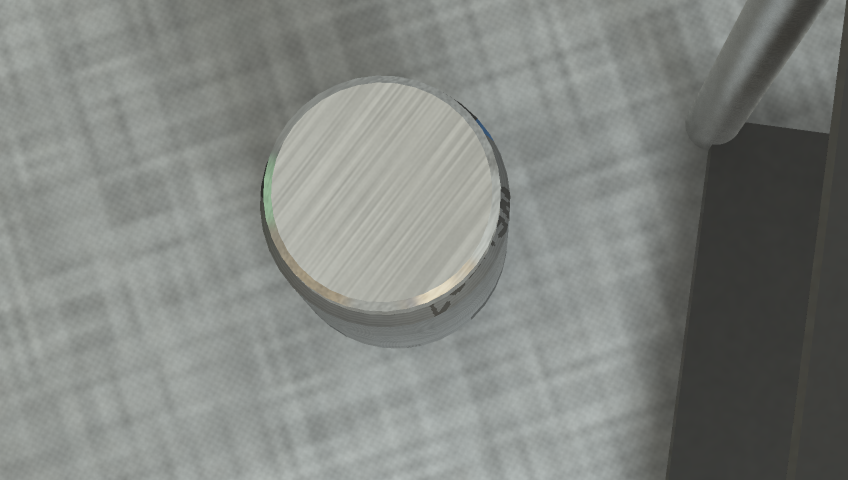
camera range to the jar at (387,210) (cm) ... 57.4
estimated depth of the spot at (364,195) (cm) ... 57.5
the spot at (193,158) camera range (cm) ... 68.7
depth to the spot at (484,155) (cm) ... 57.5
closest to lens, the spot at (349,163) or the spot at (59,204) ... spot at (349,163)
